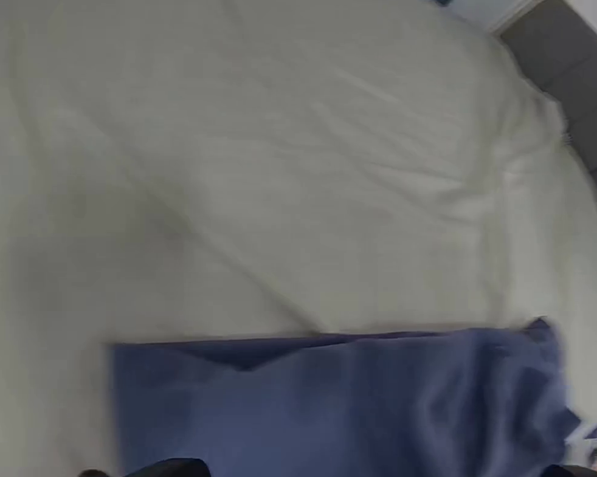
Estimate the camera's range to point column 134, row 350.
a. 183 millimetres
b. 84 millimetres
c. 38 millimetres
a.
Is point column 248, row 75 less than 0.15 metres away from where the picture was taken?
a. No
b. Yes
a.
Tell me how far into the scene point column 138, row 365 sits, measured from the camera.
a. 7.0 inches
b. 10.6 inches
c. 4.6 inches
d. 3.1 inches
a.
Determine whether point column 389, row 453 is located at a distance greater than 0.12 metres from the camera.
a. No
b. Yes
b.
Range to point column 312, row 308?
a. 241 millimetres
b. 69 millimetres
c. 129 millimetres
a.
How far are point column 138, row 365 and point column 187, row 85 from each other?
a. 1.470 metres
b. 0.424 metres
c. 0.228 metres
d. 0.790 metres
c.
